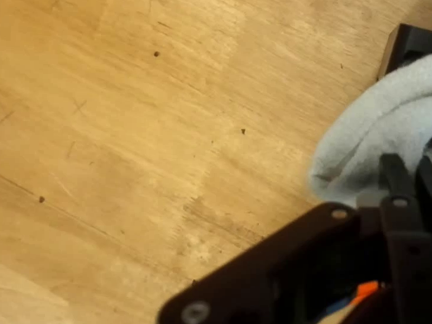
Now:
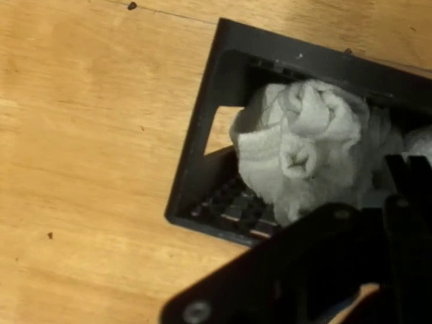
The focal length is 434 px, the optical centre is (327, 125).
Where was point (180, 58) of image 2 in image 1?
[391, 15]
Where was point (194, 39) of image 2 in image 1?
[409, 1]
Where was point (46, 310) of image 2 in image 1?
[224, 187]
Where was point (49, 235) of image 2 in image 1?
[242, 130]
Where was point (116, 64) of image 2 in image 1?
[335, 5]
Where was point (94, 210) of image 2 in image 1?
[283, 122]
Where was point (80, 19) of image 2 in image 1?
out of view
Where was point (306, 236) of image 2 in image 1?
on the gripper
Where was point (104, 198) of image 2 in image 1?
[293, 114]
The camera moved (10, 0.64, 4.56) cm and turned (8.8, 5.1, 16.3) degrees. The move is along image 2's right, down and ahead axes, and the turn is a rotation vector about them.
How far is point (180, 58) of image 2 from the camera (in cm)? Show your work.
Same point in image 1: (391, 15)
Lens distortion: small
Corrected for the turn = (391, 15) rotated by (-8.8, -5.1, -16.3) degrees = (328, 76)
Shift in x = 328 - 180 = 148 px
Pixels from centre = 328 - 327 = 1 px
Depth = (focal length * move right - pixels from centre * move ahead) / shift = (434 * 10 - 1 * 4.56) / 148 = (4340 - 4.56) / 148 = 4335.44 / 148 = 29.3 cm
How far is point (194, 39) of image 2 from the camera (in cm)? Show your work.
Same point in image 1: (409, 1)
Lens distortion: small
Corrected for the turn = (409, 1) rotated by (-8.8, -5.1, -16.3) degrees = (341, 59)
Shift in x = 341 - 194 = 147 px
Pixels from centre = 341 - 327 = 14 px
Depth = (focal length * move right - pixels from centre * move ahead) / shift = (434 * 10 - 14 * 4.56) / 147 = (4340 - 63.84) / 147 = 4276.16 / 147 = 29.1 cm
